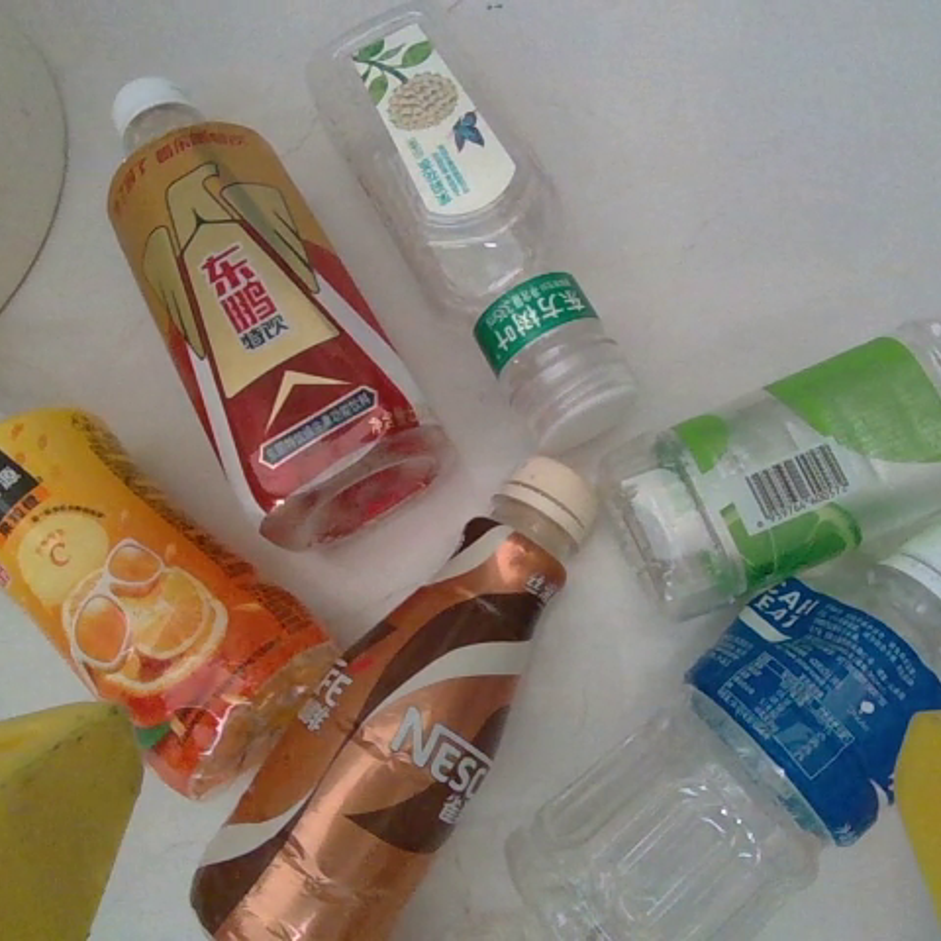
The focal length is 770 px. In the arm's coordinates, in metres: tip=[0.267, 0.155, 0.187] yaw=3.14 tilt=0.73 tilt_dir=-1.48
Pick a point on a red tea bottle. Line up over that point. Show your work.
Red tea bottle: pixel (265, 375)
Spot straight below the gripper: (555, 701)
Gap right in the picture ≈ -0.082 m
Gap up in the picture ≈ 0.094 m
Picture right, in the arm's axes = (cos(yaw), sin(yaw)) = (cos(3.14), sin(3.14)) = (-1.000, 0.002)
Picture up, in the arm's axes = (-sin(yaw), cos(yaw)) = (-0.002, -1.000)
Move = gap right × picture right + gap up × picture up = -0.082 × (-1.000, 0.002) + 0.094 × (-0.002, -1.000) = (0.082, -0.094) m
Target = tip + move = (0.267, 0.155) + (0.082, -0.094) = (0.349, 0.061) m
Length of the move = √(0.082² + (-0.094)²) = 0.125 m
Lined up before moving (within 0.02 m)? 0.125 ≥ 0.02, so no
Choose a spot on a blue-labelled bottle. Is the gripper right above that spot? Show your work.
Blue-labelled bottle: pixel (824, 687)
Spot straight below the gripper: (555, 701)
Gap right in the picture ≈ 0.070 m
Gap up in the picture ≈ 0.006 m
Picture right, in the arm's axes = (cos(yaw), sin(yaw)) = (cos(3.14), sin(3.14)) = (-1.000, 0.002)
Picture up, in the arm's axes = (-sin(yaw), cos(yaw)) = (-0.002, -1.000)
Move = gap right × picture right + gap up × picture up = 0.070 × (-1.000, 0.002) + 0.006 × (-0.002, -1.000) = (-0.070, -0.006) m
Target = tip + move = (0.267, 0.155) + (-0.070, -0.006) = (0.197, 0.149) m
Length of the move = √((-0.070)² + (-0.006)²) = 0.070 m
Lined up (within 0.02 m)? 0.070 ≥ 0.02, so no
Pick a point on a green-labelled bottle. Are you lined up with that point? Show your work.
Green-labelled bottle: pixel (843, 461)
Spot straight below the gripper: (555, 701)
Gap right in the picture ≈ 0.083 m
Gap up in the picture ≈ 0.066 m
Picture right, in the arm's axes = (cos(yaw), sin(yaw)) = (cos(3.14), sin(3.14)) = (-1.000, 0.002)
Picture up, in the arm's axes = (-sin(yaw), cos(yaw)) = (-0.002, -1.000)
Move = gap right × picture right + gap up × picture up = 0.083 × (-1.000, 0.002) + 0.066 × (-0.002, -1.000) = (-0.083, -0.066) m
Target = tip + move = (0.267, 0.155) + (-0.083, -0.066) = (0.184, 0.089) m
Length of the move = √((-0.083)² + (-0.066)²) = 0.106 m
Lined up (within 0.02 m)? 0.106 ≥ 0.02, so no
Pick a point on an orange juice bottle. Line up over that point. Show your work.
Orange juice bottle: pixel (100, 591)
Spot straight below the gripper: (555, 701)
Gap right in the picture ≈ -0.129 m
Gap up in the picture ≈ 0.032 m
Picture right, in the arm's axes = (cos(yaw), sin(yaw)) = (cos(3.14), sin(3.14)) = (-1.000, 0.002)
Picture up, in the arm's axes = (-sin(yaw), cos(yaw)) = (-0.002, -1.000)
Move = gap right × picture right + gap up × picture up = -0.129 × (-1.000, 0.002) + 0.032 × (-0.002, -1.000) = (0.129, -0.032) m
Target = tip + move = (0.267, 0.155) + (0.129, -0.032) = (0.396, 0.123) m
Length of the move = √(0.129² + (-0.032)²) = 0.133 m
Lined up before moving (within 0.02 m)? 0.133 ≥ 0.02, so no
